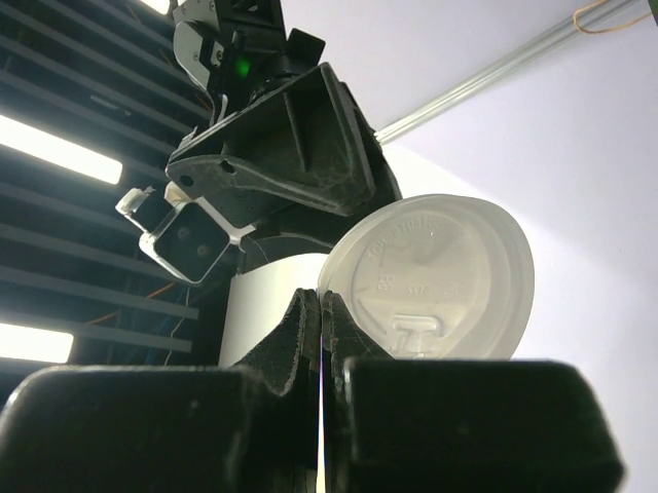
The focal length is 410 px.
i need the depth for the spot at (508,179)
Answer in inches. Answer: 32.5in
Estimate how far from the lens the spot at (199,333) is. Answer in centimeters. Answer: 309.6cm
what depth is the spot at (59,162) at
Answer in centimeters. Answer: 276.3cm
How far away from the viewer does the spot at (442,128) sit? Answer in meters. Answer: 0.979m
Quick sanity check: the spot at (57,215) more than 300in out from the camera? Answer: No
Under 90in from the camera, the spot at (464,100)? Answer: Yes
